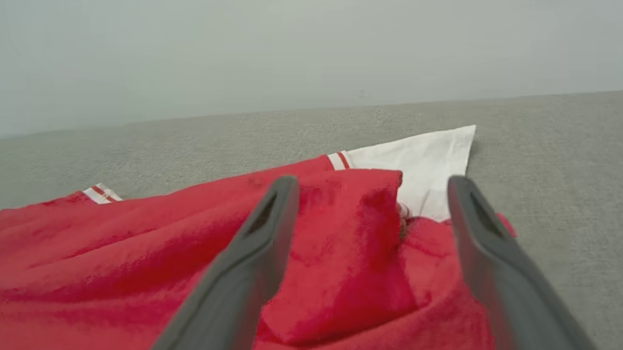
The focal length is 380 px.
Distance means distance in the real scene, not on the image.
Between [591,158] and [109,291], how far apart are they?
353 millimetres

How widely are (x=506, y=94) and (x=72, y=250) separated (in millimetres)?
548

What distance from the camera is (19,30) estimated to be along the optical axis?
0.695 meters

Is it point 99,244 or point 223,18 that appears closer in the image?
point 99,244

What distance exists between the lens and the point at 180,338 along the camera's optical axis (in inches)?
2.66

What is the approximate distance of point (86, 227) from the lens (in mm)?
308

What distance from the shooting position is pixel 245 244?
0.085 meters

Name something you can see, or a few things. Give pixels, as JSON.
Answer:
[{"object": "bunched red hem", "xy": [357, 253]}]

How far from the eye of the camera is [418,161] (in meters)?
0.299

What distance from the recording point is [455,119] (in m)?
0.361

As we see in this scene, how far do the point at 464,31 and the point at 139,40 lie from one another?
1.674 feet

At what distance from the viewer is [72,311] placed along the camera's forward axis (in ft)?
0.808

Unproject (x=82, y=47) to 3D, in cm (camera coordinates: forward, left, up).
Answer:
(68.0, 38.2, 21.6)

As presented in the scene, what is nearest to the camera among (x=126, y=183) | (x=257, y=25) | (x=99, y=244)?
(x=99, y=244)

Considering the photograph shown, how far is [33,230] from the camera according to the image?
0.314 metres

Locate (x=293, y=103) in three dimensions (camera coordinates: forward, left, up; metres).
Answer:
(0.637, 0.029, 0.120)

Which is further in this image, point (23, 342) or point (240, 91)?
point (240, 91)

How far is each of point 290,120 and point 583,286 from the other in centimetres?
32.2
